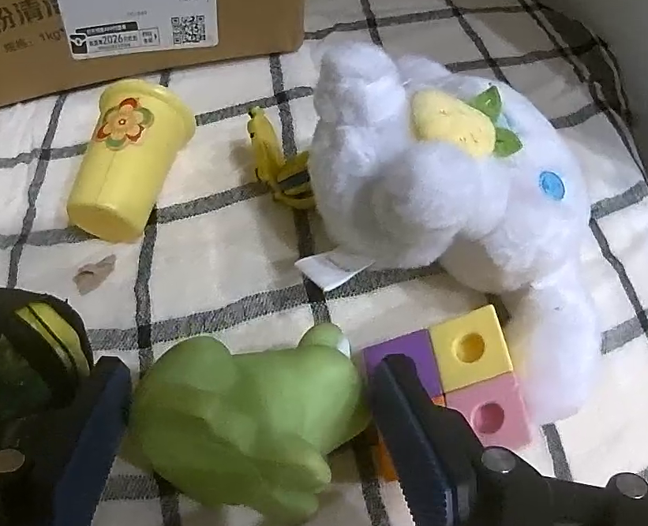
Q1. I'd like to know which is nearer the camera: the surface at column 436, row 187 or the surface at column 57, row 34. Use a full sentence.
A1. Of the surface at column 436, row 187 and the surface at column 57, row 34, the camera is closer to the surface at column 436, row 187.

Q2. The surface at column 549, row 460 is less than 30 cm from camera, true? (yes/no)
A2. Yes

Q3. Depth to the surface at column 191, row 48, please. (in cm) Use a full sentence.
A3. The depth of the surface at column 191, row 48 is 19.8 cm.

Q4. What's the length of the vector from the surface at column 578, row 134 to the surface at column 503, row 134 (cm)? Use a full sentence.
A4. The surface at column 503, row 134 lies at a distance from the surface at column 578, row 134 of about 10.6 cm.

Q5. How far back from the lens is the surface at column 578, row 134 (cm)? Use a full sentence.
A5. The distance from the camera to the surface at column 578, row 134 is 19.4 cm.

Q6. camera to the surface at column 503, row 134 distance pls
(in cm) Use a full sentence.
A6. The distance from the camera to the surface at column 503, row 134 is 11.8 cm.

